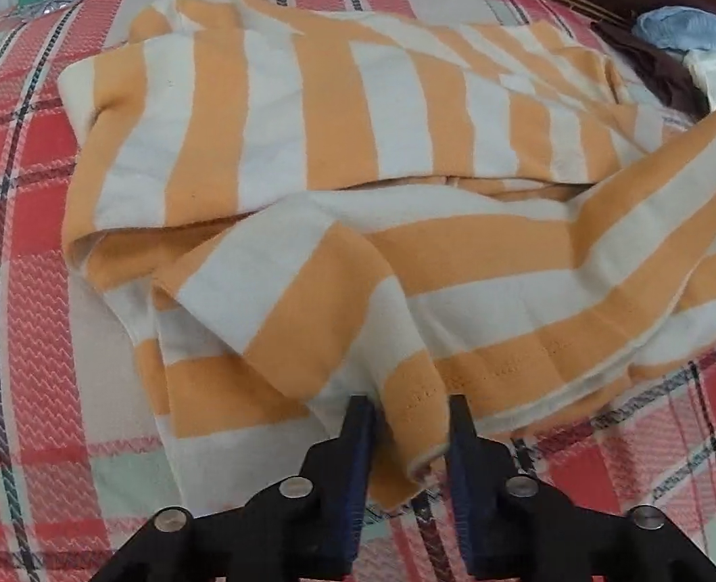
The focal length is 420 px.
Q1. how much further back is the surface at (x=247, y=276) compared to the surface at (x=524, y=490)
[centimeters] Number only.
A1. 4.9

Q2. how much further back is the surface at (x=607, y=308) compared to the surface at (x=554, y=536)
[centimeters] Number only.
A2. 8.8

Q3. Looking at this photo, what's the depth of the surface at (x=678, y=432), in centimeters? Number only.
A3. 16.4

